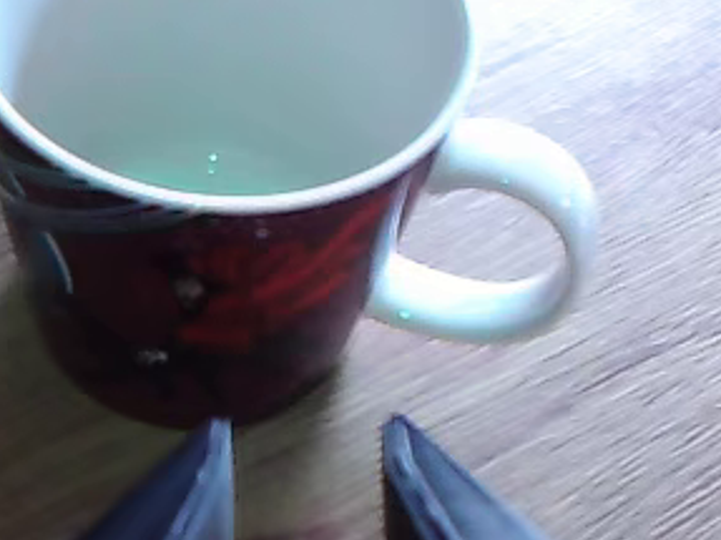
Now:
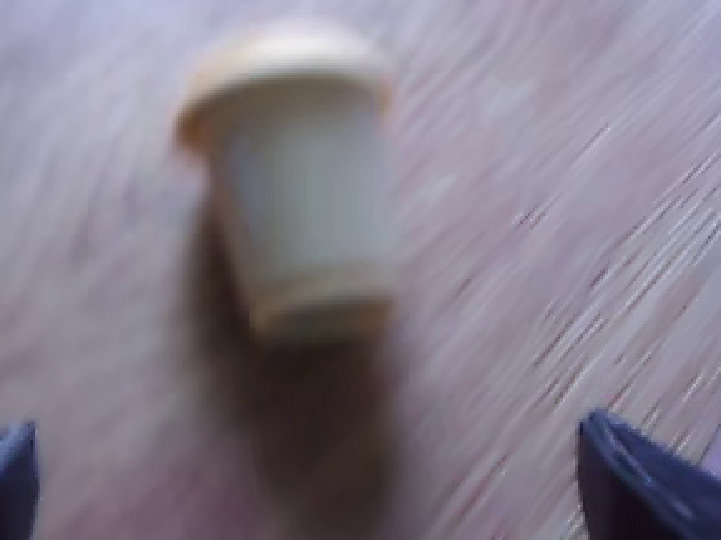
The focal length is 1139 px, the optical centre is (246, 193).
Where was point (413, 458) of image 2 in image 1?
out of view
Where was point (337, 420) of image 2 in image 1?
out of view
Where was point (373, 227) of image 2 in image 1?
out of view
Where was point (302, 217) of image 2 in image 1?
out of view
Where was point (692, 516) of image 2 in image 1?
on the gripper
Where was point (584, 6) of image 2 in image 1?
out of view
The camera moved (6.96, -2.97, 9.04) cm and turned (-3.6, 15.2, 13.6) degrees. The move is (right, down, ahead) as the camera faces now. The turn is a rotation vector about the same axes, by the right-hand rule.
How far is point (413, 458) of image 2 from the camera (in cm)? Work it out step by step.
Same point in image 1: out of view, so can't triangulate
Depth by eye ≈ 17.6 cm
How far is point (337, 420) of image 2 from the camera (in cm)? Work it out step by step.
Same point in image 1: out of view, so can't triangulate
Depth by eye ≈ 17.8 cm
